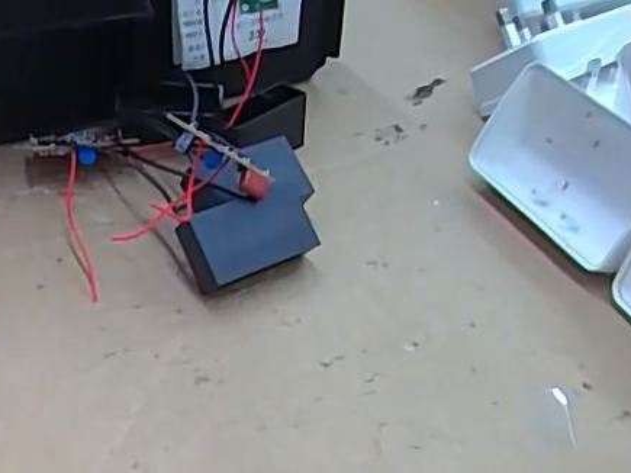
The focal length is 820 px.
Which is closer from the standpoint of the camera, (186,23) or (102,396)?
(102,396)

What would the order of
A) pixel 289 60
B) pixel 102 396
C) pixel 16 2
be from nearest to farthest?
pixel 102 396 → pixel 16 2 → pixel 289 60

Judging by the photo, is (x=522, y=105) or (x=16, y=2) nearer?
(x=16, y=2)

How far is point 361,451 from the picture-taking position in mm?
260

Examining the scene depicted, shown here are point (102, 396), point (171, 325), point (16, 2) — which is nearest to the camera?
point (102, 396)

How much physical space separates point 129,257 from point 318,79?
0.177 metres

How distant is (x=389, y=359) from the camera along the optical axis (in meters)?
0.295

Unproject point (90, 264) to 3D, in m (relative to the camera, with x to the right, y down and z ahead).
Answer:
(-0.089, 0.011, 0.324)

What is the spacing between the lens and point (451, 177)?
0.387 metres

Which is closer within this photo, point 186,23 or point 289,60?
point 186,23

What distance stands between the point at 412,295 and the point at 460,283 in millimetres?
22

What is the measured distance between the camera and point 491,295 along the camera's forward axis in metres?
0.325

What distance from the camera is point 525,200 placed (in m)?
0.369

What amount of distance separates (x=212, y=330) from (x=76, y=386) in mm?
53

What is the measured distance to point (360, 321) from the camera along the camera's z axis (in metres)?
0.306

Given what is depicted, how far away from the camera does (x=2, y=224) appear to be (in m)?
0.342

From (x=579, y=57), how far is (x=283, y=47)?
5.93 inches

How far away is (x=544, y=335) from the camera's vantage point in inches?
12.09

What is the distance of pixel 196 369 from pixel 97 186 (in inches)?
4.79

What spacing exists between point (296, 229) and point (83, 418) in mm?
109

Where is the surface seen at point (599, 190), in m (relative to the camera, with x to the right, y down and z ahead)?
(0.124, -0.020, 0.356)

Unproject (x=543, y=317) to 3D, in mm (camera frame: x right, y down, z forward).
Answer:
(88, 31, 317)

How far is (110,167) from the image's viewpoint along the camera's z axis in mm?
373
